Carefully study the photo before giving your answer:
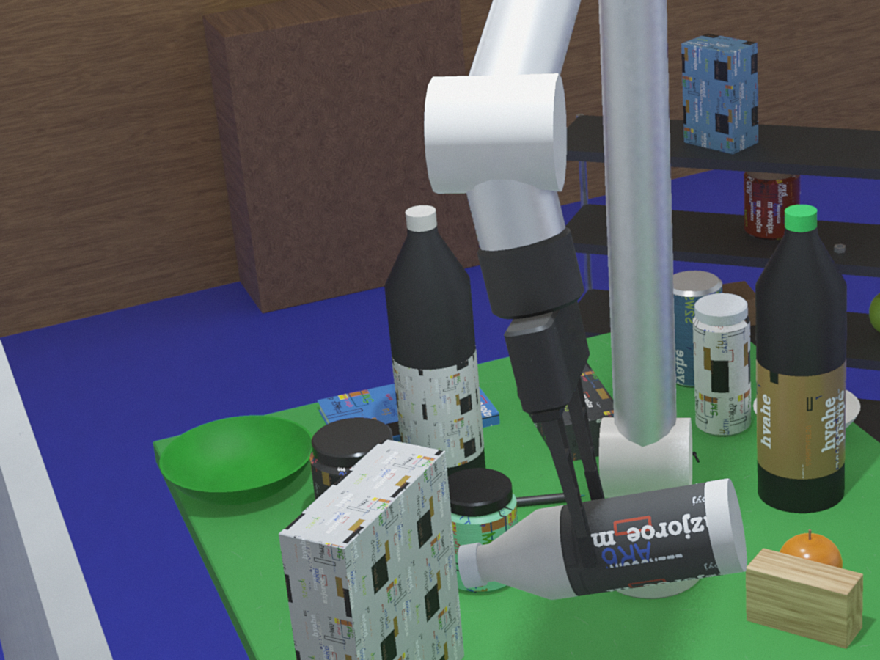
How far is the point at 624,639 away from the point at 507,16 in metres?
0.682

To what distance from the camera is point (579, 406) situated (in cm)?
126.9

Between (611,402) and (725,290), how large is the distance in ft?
3.605

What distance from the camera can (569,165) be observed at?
489.1cm

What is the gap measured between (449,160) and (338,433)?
0.733 meters

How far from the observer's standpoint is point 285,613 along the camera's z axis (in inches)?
69.49

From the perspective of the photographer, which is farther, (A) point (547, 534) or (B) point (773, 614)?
(B) point (773, 614)

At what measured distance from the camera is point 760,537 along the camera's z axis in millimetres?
1816

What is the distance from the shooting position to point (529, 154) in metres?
1.154

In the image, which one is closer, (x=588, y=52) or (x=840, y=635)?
(x=840, y=635)

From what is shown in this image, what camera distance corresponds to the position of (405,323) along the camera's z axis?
1850 mm

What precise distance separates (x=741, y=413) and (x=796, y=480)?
169 millimetres

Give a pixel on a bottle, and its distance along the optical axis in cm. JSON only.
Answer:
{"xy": [620, 542], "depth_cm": 122.5}

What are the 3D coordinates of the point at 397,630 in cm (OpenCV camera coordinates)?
(-3.6, 25.4, 155.4)

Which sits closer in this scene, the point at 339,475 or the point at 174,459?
the point at 339,475

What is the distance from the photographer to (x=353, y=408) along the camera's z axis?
2.108 meters

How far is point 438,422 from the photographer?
189.1 cm

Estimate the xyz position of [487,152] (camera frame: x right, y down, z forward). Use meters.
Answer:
(0.030, -0.112, 1.159)
